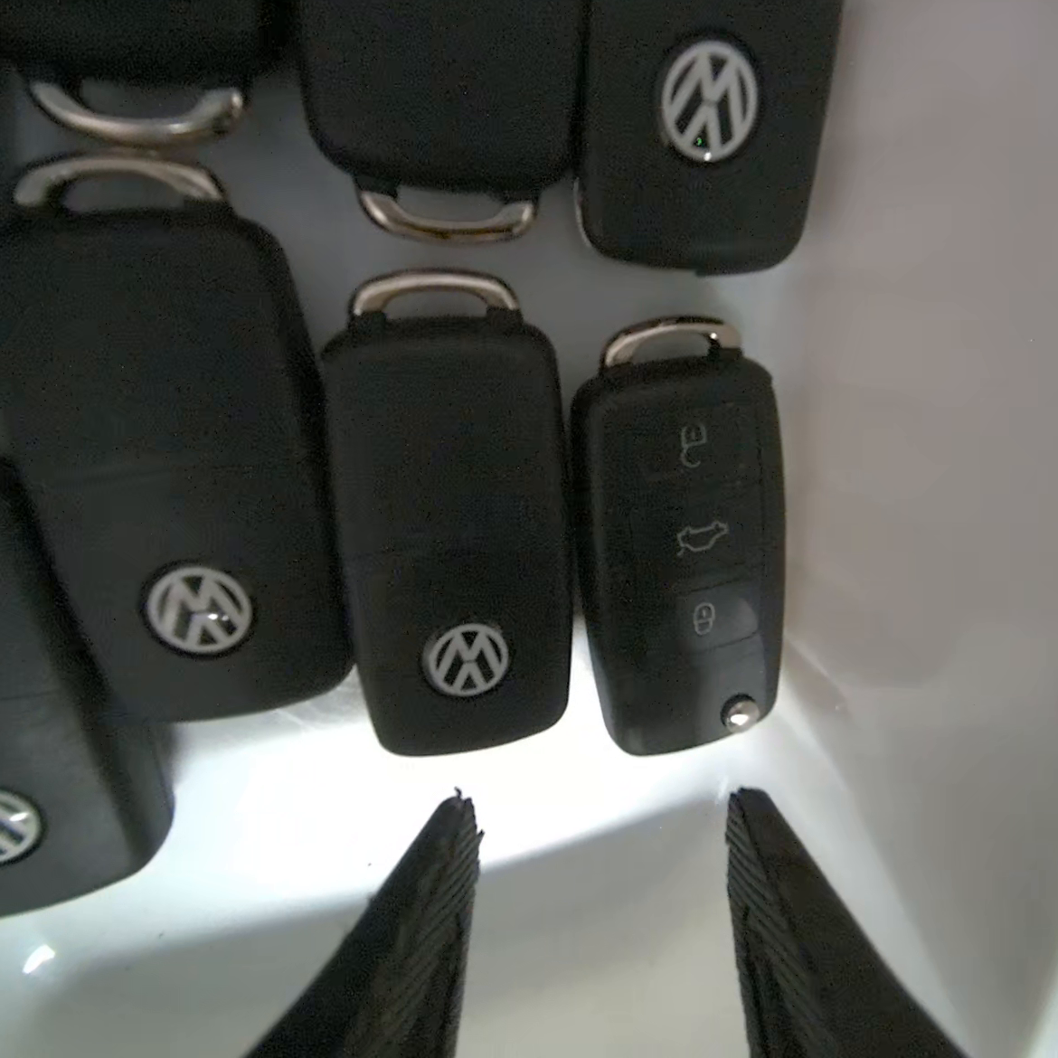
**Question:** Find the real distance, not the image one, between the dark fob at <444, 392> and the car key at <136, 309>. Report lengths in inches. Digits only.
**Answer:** 1.4

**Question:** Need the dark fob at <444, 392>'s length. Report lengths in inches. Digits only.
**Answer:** 2.6

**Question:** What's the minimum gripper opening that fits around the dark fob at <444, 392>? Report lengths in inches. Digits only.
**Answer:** 1.2

